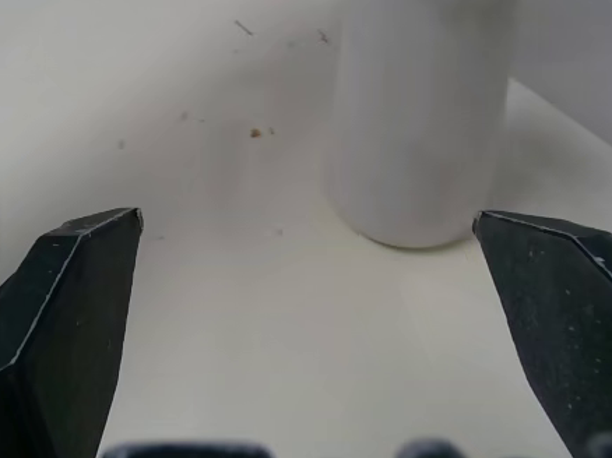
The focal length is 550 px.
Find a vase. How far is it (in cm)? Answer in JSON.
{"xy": [422, 90], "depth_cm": 20.9}
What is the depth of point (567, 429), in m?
0.076
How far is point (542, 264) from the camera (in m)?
0.083
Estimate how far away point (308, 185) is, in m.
0.311
